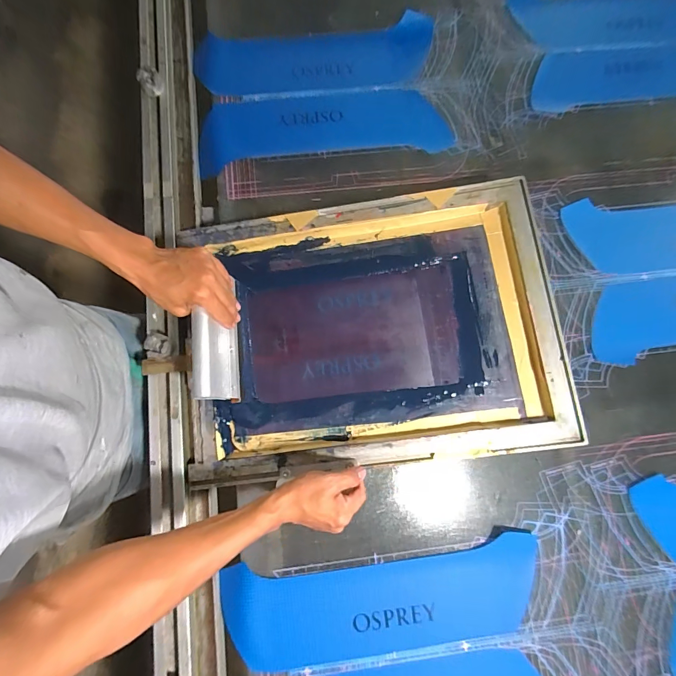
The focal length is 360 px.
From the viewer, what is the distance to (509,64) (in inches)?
28.18

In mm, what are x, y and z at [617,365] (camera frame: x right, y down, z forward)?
(480, 47, 615)

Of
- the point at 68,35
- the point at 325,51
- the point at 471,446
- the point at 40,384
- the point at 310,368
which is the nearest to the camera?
the point at 40,384

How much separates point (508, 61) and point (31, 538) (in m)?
1.081

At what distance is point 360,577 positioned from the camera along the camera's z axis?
547 millimetres

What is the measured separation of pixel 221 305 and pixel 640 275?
0.730 metres

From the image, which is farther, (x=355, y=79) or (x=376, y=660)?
(x=355, y=79)

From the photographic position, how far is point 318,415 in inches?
22.46

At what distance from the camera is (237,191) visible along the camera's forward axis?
65.1 centimetres

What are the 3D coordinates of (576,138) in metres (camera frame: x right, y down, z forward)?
(0.450, -0.375, 0.674)

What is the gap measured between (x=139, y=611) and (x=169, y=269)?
1.165ft

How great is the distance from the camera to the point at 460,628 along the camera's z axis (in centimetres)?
54.3

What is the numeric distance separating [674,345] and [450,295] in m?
0.415

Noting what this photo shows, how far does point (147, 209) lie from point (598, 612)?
38.03 inches

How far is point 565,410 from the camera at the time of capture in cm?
52.0

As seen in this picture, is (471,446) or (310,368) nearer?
(471,446)

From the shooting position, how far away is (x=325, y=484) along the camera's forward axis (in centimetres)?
45.5

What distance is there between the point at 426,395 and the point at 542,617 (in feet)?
1.239

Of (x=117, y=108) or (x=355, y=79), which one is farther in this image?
(x=117, y=108)

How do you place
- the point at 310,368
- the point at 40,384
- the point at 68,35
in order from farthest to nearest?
the point at 68,35 → the point at 310,368 → the point at 40,384

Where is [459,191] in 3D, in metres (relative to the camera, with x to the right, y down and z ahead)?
(0.201, -0.242, 0.590)

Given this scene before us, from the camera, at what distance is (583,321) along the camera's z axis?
0.636 m

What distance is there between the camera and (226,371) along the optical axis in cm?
49.5
